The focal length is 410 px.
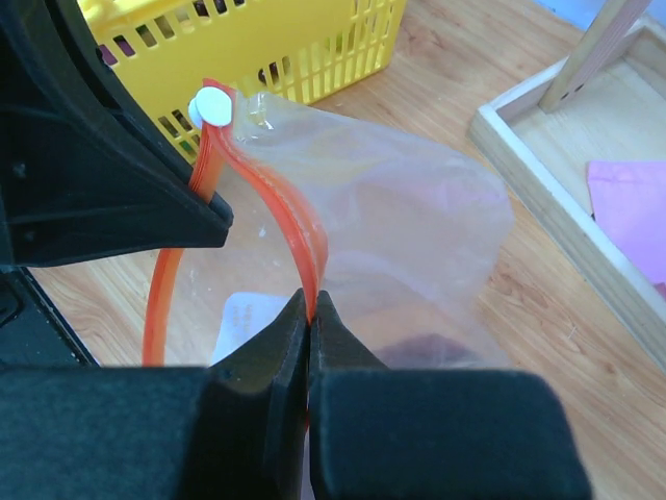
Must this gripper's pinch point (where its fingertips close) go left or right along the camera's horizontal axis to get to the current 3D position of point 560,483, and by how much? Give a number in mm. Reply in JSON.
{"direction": "right", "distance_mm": 23}

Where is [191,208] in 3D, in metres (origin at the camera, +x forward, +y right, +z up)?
(0.163, -0.055, 0.015)

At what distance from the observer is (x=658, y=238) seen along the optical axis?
1.373 feet

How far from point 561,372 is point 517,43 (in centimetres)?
40.8

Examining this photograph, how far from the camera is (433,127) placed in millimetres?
491

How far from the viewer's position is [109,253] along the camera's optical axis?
163 millimetres

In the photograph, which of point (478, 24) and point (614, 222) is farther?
point (478, 24)

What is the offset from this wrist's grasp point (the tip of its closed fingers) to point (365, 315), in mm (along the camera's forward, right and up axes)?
(271, 43, -51)

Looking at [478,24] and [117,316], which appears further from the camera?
[478,24]

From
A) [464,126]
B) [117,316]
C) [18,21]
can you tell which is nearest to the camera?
[18,21]

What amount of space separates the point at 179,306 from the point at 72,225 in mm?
308

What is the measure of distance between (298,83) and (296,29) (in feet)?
0.250

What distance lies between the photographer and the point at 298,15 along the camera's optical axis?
0.363 metres

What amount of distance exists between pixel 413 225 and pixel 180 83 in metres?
0.270

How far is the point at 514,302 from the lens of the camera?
0.419m

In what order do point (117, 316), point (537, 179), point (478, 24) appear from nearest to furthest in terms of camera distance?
point (537, 179) < point (117, 316) < point (478, 24)

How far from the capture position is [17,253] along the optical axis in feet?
0.456

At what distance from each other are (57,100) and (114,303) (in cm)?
39.8

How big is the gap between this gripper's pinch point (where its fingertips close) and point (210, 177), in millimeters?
65

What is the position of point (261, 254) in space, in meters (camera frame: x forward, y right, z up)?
(0.456, -0.077, -0.008)

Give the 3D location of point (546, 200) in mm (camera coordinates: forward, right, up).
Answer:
(410, 221, 48)

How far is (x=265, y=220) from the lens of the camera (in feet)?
1.538

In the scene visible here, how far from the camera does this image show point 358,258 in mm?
430

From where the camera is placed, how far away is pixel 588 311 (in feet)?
1.345

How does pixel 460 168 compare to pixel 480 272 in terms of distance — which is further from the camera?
pixel 460 168

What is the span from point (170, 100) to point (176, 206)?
0.880 feet

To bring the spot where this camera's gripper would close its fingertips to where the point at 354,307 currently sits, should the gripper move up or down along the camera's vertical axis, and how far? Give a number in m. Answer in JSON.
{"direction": "down", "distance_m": 0.043}
